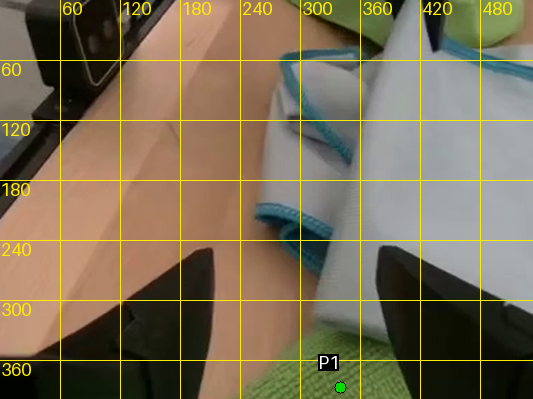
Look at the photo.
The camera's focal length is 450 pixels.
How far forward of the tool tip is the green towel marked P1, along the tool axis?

0.8 cm forward.

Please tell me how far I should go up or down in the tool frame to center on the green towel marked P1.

The green towel marked P1 is 4.7 cm down.

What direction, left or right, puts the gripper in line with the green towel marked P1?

Confirmed: right.

